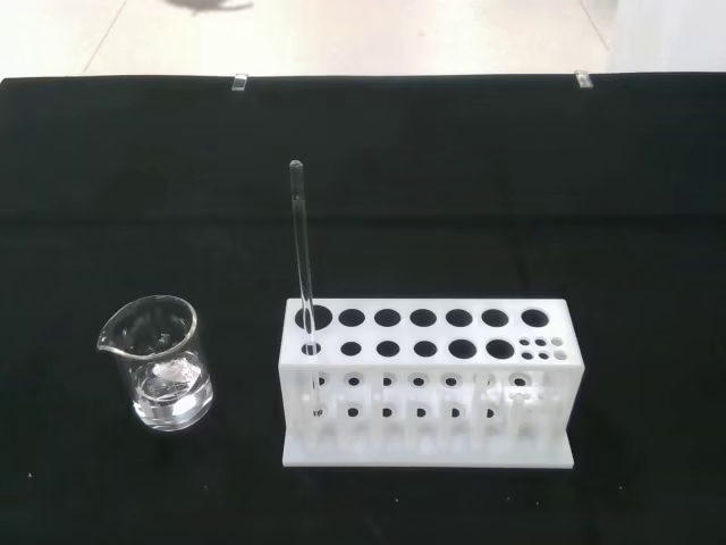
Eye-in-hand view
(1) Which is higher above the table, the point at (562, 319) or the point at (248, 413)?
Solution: the point at (562, 319)
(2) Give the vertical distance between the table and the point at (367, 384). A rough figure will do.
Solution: approx. 7 centimetres
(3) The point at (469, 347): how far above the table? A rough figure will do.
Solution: approx. 8 centimetres
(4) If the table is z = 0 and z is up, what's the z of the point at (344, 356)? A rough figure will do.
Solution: approx. 9 centimetres
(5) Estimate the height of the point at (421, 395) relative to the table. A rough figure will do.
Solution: approx. 5 centimetres
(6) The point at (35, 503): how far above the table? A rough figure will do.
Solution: approx. 0 centimetres
